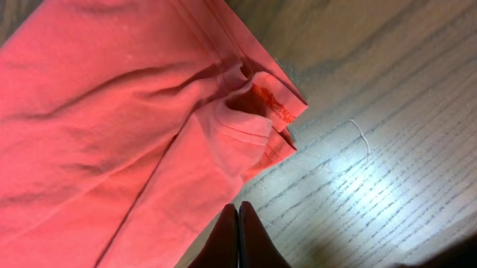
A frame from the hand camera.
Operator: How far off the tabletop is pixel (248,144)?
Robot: 0.7 inches
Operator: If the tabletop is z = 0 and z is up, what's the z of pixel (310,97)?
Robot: 0.0 inches
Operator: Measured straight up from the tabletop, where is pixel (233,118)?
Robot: 0.7 inches
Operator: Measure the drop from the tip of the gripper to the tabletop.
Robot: 4.0 inches
